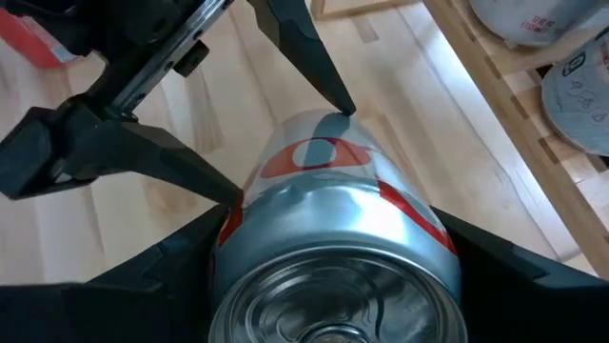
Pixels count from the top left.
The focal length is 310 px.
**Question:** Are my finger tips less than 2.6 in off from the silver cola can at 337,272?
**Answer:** yes

